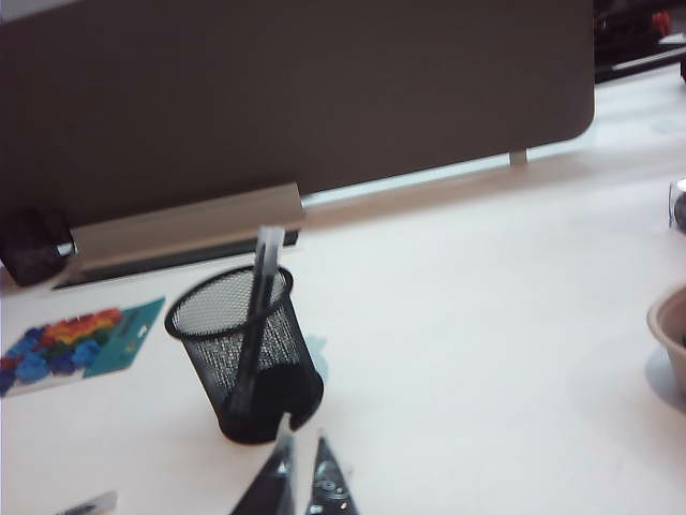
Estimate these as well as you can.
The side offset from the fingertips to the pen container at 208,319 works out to 0.103 m to the left.
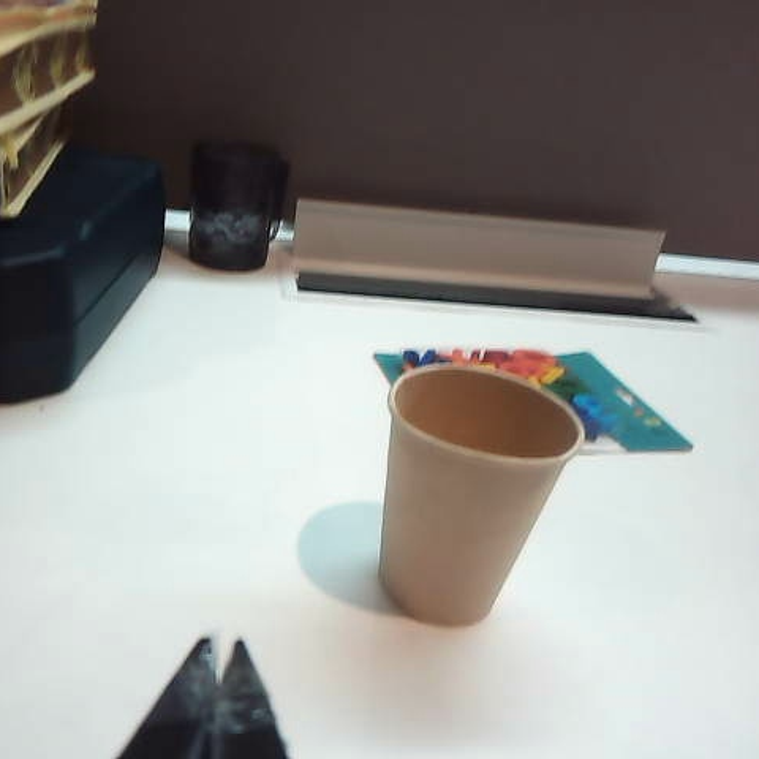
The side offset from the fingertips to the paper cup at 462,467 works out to 0.071 m to the right.
